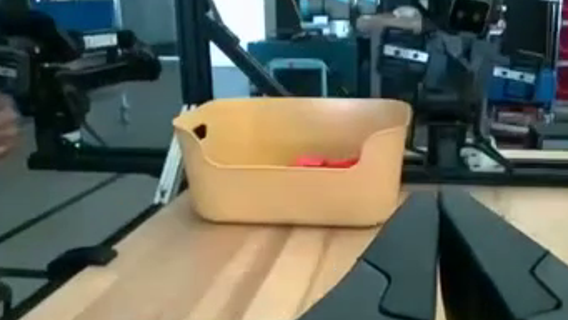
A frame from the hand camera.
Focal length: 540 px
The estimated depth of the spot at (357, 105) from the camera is 29.0 inches.
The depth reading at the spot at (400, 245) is 3.1 inches.
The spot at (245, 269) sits 21.7 inches from the camera.
